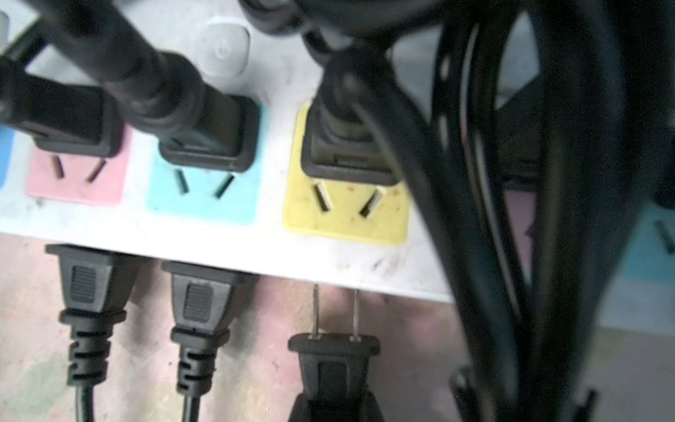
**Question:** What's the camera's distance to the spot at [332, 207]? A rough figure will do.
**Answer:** 81 mm

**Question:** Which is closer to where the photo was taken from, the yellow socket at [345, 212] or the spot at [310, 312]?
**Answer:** The yellow socket at [345, 212]

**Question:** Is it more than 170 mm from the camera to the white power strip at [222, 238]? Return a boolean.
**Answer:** False

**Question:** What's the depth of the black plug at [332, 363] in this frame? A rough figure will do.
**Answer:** 79 mm

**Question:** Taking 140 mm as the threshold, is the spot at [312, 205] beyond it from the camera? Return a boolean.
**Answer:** False

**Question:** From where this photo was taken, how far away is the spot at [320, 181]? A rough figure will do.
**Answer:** 82 mm

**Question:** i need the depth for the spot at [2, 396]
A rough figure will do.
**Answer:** 110 mm

